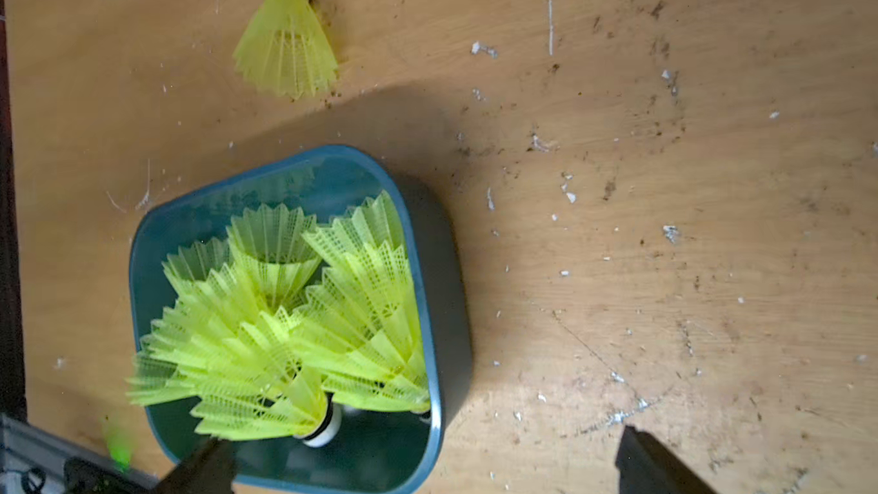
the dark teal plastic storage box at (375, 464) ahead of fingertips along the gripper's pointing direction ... 8 centimetres
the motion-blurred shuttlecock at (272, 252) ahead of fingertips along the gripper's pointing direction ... 17 centimetres
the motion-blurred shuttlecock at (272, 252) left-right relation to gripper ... Left
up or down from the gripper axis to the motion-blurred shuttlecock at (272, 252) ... Down
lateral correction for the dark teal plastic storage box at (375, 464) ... Left
